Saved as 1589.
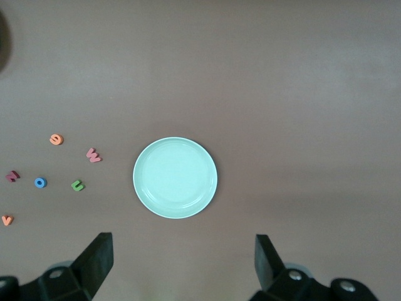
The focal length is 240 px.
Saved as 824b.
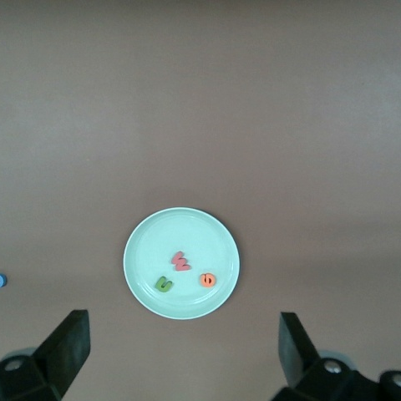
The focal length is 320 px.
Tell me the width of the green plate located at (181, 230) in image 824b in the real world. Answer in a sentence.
For the green plate located at (181, 230) in image 824b, the width is 200 mm.
